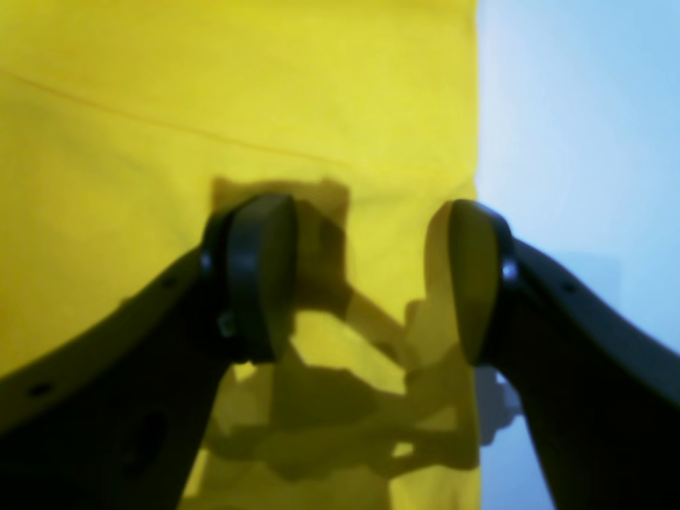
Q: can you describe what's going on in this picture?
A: two dark gripper fingers reach in from the bottom corners over a yellow, fabric-like sheet with a faint crease or seam running across it. the sheet ends in a straight edge on the right, with a pale bluish-white surface beyond it. the picture is a bit blurry and the gripper casts shadows on the scene.
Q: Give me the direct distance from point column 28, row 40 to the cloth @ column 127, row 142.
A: 3.6cm
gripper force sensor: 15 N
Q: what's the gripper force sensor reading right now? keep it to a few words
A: 15 N
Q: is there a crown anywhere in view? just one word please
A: no
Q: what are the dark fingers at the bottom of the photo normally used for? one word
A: gripping
